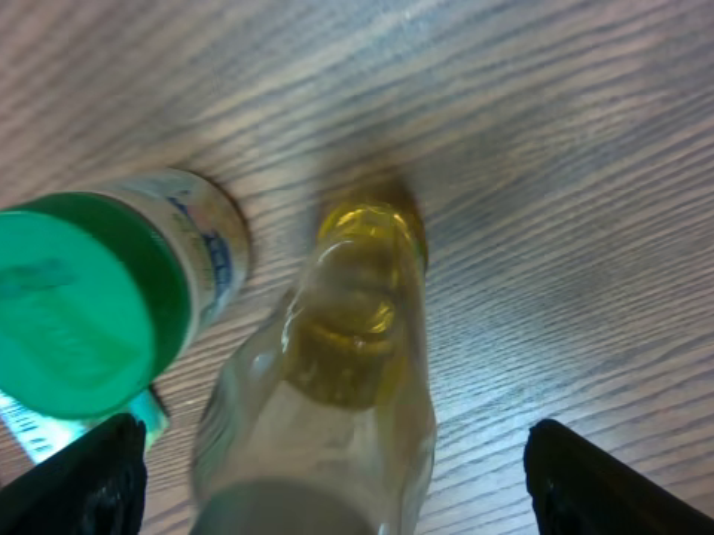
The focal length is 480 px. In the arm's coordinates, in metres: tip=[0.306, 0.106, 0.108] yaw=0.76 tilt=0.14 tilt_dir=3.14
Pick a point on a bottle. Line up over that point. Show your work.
Bottle: pixel (313, 465)
Going straight down, the gripper lands at: (379, 259)
Offset right in the picture ≈ -0.002 m
Offset up in the picture ≈ 0.013 m, after correcting for the viewing angle (in raw pixels, the point is below the landing spot)
Picture right, in the arm's axes = (cos(yaw), sin(yaw)) = (cos(0.76), sin(0.76)) = (0.725, 0.689)
Picture up, in the arm's axes = (-sin(yaw), cos(yaw)) = (-0.689, 0.725)
Move = offset right × picture right + offset up × picture up = -0.002 × (0.725, 0.689) + 0.013 × (-0.689, 0.725) = (-0.010, 0.008) m
Target = tip + move = (0.306, 0.106) + (-0.010, 0.008) = (0.296, 0.114) m
Distance to move = √((-0.010)² + 0.008²) = 0.013 m
Lined up to begin with (within 0.02 m)? 0.013 < 0.02, so yes
